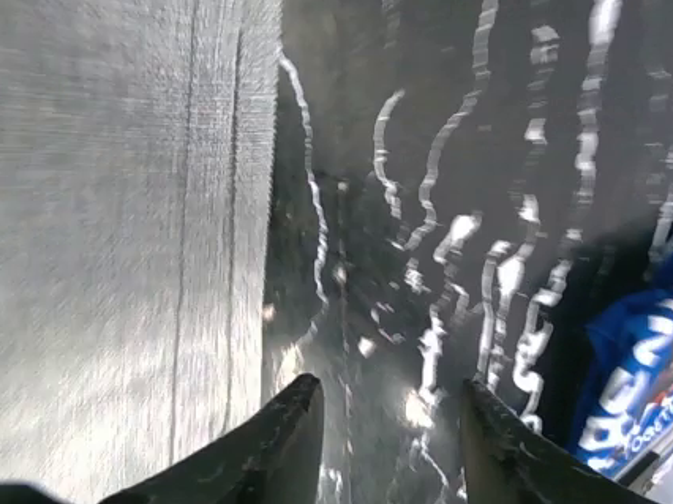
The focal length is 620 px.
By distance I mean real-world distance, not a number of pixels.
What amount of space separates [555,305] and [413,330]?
4.06 inches

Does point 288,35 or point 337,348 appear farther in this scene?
point 337,348

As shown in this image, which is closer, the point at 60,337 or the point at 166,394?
the point at 60,337

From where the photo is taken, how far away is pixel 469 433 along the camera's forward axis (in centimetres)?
12.1

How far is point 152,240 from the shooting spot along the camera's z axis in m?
0.149

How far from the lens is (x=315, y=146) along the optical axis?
0.169 meters

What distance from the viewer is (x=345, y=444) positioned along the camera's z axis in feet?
0.765

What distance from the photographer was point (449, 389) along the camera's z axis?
265mm

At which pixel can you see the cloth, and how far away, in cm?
(70, 191), 13.4 cm

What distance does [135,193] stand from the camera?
0.142m

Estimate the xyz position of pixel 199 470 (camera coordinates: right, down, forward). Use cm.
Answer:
(-1.9, 3.0, 8.5)

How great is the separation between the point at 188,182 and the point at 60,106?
0.031 metres

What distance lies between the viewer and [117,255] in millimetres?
146

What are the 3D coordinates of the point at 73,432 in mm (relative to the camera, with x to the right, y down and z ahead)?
(-65, 45, 156)

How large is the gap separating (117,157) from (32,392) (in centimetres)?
5.8

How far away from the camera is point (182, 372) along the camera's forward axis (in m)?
0.169

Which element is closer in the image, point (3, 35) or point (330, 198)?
point (3, 35)
